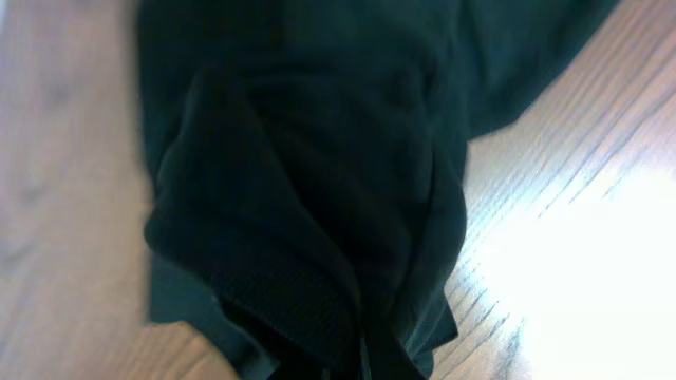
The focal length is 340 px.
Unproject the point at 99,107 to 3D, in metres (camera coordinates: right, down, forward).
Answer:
(-0.219, -0.076, 0.309)

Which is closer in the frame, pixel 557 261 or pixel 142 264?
pixel 557 261

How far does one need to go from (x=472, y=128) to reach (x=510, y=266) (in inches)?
3.82

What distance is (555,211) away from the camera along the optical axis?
219 mm

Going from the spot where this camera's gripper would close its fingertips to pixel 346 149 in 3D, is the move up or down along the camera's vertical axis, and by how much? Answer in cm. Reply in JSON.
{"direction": "up", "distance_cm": 5.7}

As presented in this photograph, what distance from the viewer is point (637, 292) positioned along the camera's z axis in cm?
21.2

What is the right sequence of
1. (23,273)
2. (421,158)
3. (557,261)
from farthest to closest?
(23,273) → (557,261) → (421,158)

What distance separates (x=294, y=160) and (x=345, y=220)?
44 millimetres

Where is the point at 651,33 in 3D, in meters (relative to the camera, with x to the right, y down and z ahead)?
(0.177, -0.090, 0.193)

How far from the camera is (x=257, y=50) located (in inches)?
9.12

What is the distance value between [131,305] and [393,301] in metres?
0.288

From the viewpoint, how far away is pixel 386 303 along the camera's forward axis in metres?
0.164

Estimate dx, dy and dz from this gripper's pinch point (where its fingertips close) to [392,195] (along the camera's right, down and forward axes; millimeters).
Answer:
(30, -31, 95)

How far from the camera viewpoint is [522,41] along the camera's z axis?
8.11 inches

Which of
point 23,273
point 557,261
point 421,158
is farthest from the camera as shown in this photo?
point 23,273

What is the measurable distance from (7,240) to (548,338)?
52.2 cm

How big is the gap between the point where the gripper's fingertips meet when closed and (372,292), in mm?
68

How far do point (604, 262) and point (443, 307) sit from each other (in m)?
0.105

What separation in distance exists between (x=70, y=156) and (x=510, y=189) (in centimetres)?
38.8

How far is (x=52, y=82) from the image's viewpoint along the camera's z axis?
1.053 feet

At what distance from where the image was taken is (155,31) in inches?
10.45

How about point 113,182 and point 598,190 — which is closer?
point 598,190

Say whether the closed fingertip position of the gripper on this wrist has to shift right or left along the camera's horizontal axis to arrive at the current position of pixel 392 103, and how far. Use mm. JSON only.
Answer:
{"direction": "right", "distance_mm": 32}

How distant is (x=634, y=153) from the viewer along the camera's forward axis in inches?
7.99

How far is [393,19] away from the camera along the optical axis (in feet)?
0.681

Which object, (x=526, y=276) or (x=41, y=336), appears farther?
(x=41, y=336)

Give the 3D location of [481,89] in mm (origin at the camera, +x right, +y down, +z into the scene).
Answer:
(89, -64, 215)
